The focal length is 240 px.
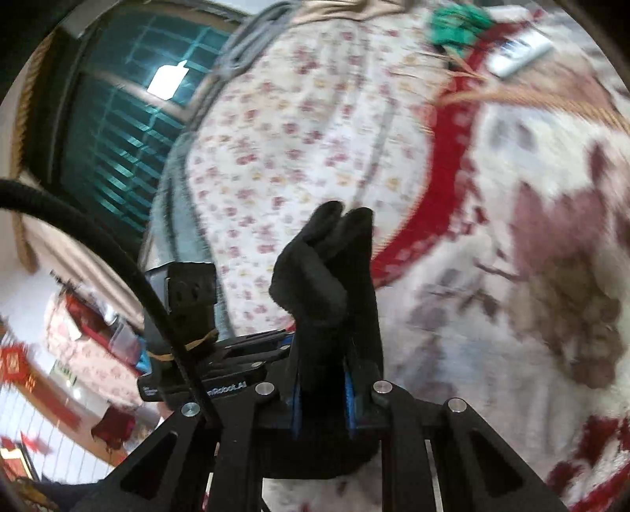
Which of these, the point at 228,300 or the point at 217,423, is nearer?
the point at 217,423

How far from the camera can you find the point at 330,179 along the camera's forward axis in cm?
45.4

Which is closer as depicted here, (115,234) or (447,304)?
(447,304)

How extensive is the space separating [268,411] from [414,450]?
4.7 centimetres

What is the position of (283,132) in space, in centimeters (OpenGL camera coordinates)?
(-7.4, 32.0, -45.8)

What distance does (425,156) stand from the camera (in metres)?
0.351

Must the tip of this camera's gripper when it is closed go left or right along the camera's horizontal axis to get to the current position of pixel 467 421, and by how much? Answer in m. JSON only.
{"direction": "right", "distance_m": 0.046}

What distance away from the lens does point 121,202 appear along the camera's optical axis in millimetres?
1187

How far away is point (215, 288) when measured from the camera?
0.228 m

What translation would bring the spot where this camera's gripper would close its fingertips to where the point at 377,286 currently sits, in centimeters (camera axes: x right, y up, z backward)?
(9.0, 2.6, -23.4)

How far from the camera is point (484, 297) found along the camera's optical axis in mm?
189

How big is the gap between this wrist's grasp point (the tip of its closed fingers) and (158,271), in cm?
12.3

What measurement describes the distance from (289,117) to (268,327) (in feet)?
1.703

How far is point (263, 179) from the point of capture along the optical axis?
0.524 m

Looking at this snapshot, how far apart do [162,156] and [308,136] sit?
1.095 m

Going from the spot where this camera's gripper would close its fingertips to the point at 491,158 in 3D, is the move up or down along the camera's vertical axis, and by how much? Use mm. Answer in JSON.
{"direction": "up", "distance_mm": 159}

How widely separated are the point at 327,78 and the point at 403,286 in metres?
0.441

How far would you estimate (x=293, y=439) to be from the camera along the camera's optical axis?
64 mm

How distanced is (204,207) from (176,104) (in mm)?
686

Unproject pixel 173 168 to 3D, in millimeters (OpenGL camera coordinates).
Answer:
(-436, 337, -586)

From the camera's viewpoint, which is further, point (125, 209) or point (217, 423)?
point (125, 209)

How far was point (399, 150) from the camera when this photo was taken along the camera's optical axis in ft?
1.197

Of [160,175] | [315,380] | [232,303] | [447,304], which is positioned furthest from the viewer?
[160,175]

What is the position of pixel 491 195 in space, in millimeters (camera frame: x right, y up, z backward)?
(186, 89, -199)

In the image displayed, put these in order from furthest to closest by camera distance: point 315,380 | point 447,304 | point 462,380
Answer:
point 447,304 → point 462,380 → point 315,380

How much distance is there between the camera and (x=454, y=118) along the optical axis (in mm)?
224

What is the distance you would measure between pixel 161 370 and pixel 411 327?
0.240 metres
